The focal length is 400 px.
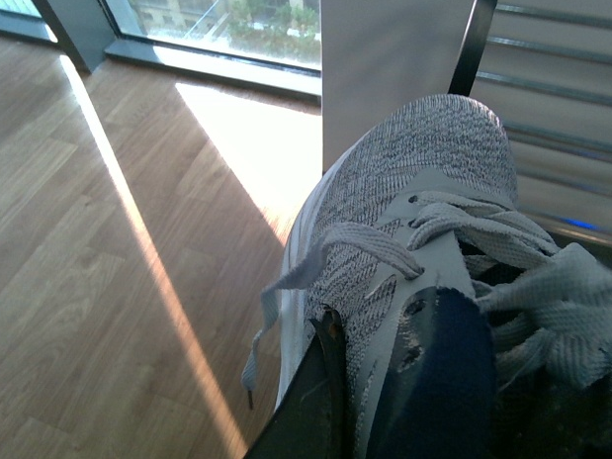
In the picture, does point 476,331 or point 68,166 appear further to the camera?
point 68,166

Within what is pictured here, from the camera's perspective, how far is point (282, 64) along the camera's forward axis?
120.7cm

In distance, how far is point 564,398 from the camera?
79 mm

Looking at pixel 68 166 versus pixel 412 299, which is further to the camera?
pixel 68 166

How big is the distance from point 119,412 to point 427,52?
0.836 meters

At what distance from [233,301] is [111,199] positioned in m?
0.469

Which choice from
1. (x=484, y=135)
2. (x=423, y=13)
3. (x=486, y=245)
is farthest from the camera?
(x=423, y=13)

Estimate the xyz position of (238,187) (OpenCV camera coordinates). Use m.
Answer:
(-0.178, -0.111, 1.050)

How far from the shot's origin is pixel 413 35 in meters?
0.488

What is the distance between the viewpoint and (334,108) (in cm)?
65.2

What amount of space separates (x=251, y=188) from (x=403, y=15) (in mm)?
646

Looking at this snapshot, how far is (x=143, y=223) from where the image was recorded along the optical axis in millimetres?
1012

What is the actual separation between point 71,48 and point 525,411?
1.506 metres

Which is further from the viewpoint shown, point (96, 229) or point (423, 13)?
point (96, 229)

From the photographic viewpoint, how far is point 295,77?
1.187 meters

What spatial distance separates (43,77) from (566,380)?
168.1 centimetres

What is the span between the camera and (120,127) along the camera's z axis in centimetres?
119.9

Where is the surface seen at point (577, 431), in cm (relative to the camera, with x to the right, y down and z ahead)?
(5.4, 4.0, 7.7)

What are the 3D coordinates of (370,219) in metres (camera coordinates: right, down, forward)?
(0.019, -0.003, 0.119)

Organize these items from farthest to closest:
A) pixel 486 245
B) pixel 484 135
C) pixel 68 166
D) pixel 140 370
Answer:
pixel 68 166 → pixel 140 370 → pixel 484 135 → pixel 486 245

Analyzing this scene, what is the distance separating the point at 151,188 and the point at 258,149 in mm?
309

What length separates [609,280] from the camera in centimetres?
7.9

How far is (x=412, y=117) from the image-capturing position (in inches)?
6.22
